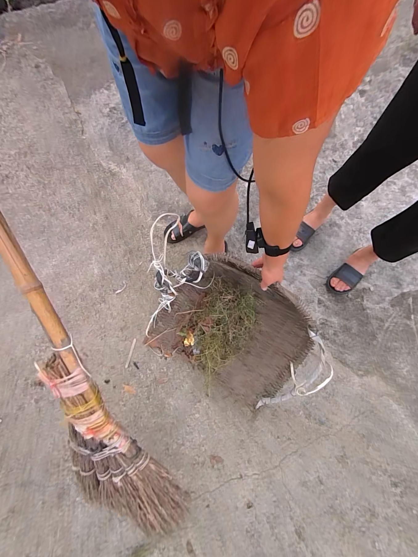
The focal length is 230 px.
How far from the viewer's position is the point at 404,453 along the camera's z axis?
2.763 feet

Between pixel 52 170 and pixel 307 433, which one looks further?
pixel 52 170

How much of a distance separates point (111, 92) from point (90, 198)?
0.752 meters

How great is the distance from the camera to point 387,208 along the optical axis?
43.25 inches

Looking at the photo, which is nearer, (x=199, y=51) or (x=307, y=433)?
(x=199, y=51)

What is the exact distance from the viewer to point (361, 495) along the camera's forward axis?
0.799 metres

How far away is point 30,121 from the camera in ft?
4.435

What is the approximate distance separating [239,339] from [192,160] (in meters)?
0.512

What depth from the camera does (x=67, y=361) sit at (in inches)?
19.67

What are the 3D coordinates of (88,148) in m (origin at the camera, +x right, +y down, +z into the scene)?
(-0.649, -0.700, 1.260)

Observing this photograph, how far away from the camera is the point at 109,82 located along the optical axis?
140.5cm

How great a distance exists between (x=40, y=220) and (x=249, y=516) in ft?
4.824

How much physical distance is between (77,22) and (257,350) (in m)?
2.451

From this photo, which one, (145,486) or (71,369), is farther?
(145,486)

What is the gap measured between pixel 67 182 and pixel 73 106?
0.543m

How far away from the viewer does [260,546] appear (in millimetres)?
762

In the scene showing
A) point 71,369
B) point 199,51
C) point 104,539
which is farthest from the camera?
point 104,539

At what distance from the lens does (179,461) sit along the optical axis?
0.830 metres

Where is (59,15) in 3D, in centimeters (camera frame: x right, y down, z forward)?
(-106.8, -188.7, 167.5)

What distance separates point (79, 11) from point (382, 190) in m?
2.401

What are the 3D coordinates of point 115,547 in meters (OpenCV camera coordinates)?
(-0.306, 0.883, 0.767)

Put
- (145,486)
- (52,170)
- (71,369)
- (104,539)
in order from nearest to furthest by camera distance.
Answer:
1. (71,369)
2. (145,486)
3. (104,539)
4. (52,170)

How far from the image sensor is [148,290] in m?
1.018
